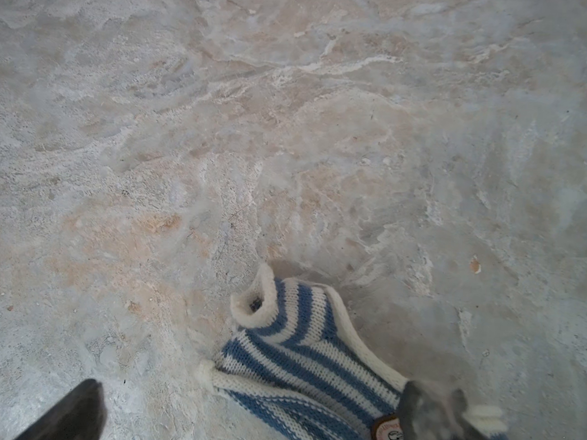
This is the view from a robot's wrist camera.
Q1. When you look at this photo, can you tell me which of the two, the striped shirt at (296, 355) or pixel (302, 128), is positioned farther away from the camera that took it?
A1. Pixel (302, 128) sits farther back.

Q2. please estimate depth for pixel (360, 261)
Roughly is fine.
A2. Maybe 230 millimeters.

Q3. distance the striped shirt at (296, 355) and pixel (302, 128)
Roughly is fine.
A3. The distance is about 167 millimeters.

Q4. Is pixel (419, 326) more than 100 millimeters from where the picture was taken?
A4. yes

Q5. how much further is pixel (213, 180) than pixel (218, 373) from the cam
Roughly is fine.
A5. Pixel (213, 180) sits 59 millimeters further back.

